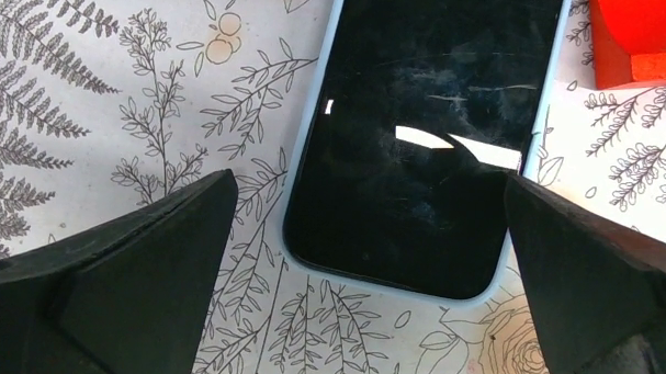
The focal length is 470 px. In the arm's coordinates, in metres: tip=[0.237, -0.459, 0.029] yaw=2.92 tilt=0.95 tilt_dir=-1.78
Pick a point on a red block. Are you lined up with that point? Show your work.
Red block: pixel (648, 54)
Going straight down, the gripper lands at: (365, 186)
Error right in the image: about 0.084 m
Error up in the image: about 0.040 m
Image right, in the arm's axes = (cos(yaw), sin(yaw)) = (cos(2.92), sin(2.92)) = (-0.976, 0.220)
Image up, in the arm's axes = (-sin(yaw), cos(yaw)) = (-0.220, -0.976)
Move = error right * image right + error up * image up = 0.084 * (-0.976, 0.220) + 0.040 * (-0.220, -0.976) = (-0.091, -0.021) m
Target = tip + move = (0.237, -0.459) + (-0.091, -0.021) = (0.146, -0.480) m
Length of the move = sqrt((-0.091)^2 + (-0.021)^2) = 0.093 m
Lined up (within 0.02 m)? 0.093 >= 0.02, so no
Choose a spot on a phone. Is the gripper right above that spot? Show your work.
Phone: pixel (446, 26)
Going straight down, the gripper lands at: (365, 186)
Error right in the image: about 0.026 m
Error up in the image: about 0.052 m
Image right, in the arm's axes = (cos(yaw), sin(yaw)) = (cos(2.92), sin(2.92)) = (-0.976, 0.220)
Image up, in the arm's axes = (-sin(yaw), cos(yaw)) = (-0.220, -0.976)
Move = error right * image right + error up * image up = 0.026 * (-0.976, 0.220) + 0.052 * (-0.220, -0.976) = (-0.037, -0.045) m
Target = tip + move = (0.237, -0.459) + (-0.037, -0.045) = (0.200, -0.504) m
Length of the move = sqrt((-0.037)^2 + (-0.045)^2) = 0.058 m
Lined up (within 0.02 m)? 0.058 >= 0.02, so no
